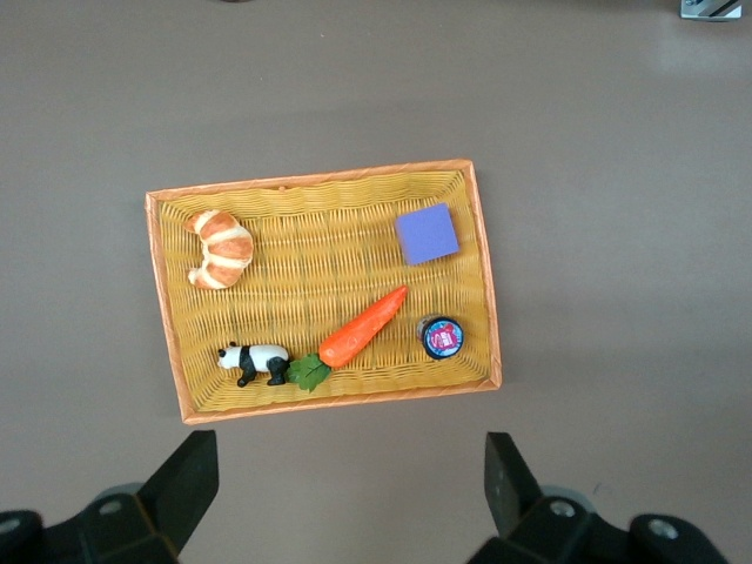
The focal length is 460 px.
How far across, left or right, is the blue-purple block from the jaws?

2.6 in to the right

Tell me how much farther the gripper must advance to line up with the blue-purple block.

Approx. 15.4 in

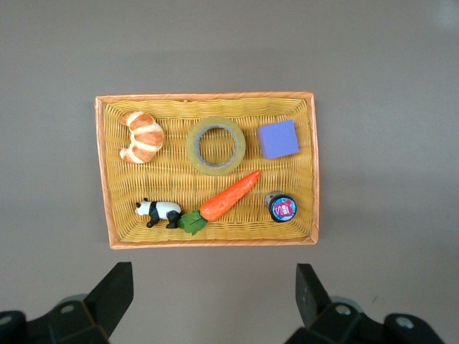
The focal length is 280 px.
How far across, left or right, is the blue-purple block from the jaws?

3.7 in to the right

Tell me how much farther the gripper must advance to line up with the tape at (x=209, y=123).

Approx. 14.4 in

